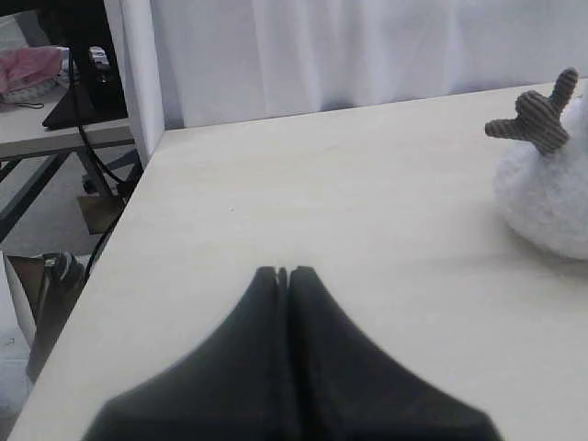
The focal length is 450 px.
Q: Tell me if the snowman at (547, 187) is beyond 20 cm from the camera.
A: Yes.
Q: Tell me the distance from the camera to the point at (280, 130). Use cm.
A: About 64.5 cm from the camera.
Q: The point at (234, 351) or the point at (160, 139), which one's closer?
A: The point at (234, 351) is closer.
